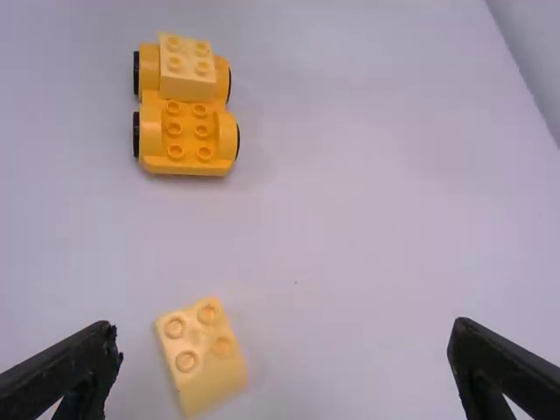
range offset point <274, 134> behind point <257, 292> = 5.5 centimetres
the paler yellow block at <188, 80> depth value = 20.0 centimetres
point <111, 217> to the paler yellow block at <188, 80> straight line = 9.0 centimetres
